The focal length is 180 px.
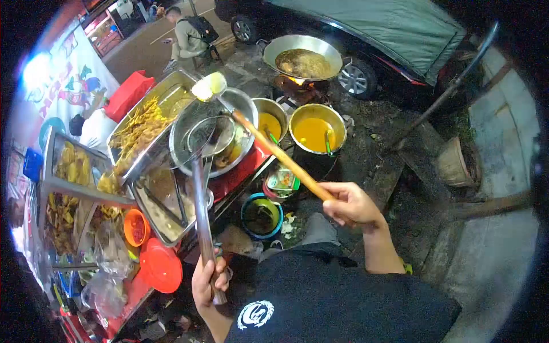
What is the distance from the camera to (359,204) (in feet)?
0.98

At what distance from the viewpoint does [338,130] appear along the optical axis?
104.3cm

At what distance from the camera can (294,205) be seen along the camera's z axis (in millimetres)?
1508

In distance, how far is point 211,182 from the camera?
0.61 metres

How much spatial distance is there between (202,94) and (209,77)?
0.08 meters

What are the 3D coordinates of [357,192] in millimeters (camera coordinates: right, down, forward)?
(155, 29, 315)

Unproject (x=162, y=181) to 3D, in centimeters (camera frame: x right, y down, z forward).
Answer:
(-46.1, 1.9, 59.8)

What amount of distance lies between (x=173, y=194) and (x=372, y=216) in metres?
0.64

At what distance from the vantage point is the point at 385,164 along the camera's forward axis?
5.107 ft

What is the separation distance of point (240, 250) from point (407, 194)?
1582 mm

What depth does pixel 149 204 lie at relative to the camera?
54.2 cm

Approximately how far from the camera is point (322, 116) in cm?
105.7

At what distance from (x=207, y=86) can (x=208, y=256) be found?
1.633ft

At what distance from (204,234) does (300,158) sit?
114.4cm

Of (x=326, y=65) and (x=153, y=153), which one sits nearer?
(x=153, y=153)

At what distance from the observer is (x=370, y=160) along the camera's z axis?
164.1 centimetres

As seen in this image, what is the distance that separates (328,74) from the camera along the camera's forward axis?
104.6 cm

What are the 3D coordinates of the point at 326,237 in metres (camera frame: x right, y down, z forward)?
(0.190, 0.232, 0.632)

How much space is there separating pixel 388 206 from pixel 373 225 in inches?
55.02
